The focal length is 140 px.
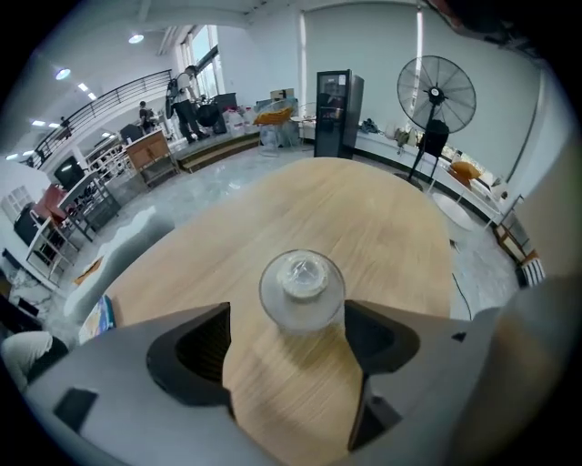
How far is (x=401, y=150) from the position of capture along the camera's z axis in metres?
1.47

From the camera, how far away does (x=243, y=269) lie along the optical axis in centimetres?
19.4

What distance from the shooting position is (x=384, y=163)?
5.839 ft

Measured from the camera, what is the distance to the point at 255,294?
0.17m

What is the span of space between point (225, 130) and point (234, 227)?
11.874 feet

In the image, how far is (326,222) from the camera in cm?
25.2

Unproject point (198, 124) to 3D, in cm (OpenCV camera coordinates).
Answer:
(-202.3, -240.3, 221.3)

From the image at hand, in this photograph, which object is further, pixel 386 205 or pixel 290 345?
pixel 386 205

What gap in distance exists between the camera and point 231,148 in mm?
2091

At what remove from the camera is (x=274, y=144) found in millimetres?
2262

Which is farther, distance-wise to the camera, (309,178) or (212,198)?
(212,198)

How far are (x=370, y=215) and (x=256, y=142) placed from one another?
9.476 ft

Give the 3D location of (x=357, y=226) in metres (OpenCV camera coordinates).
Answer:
(0.127, -0.013, 0.245)

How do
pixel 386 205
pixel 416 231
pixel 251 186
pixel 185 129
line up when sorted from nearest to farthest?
pixel 416 231
pixel 386 205
pixel 251 186
pixel 185 129

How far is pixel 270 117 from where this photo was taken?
150.2cm

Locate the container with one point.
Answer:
[301, 289]

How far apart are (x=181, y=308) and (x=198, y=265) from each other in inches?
2.90

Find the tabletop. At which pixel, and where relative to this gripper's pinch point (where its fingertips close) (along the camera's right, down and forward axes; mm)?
(364, 210), offset (151, -102, 165)

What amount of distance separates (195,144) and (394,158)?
12.071 ft
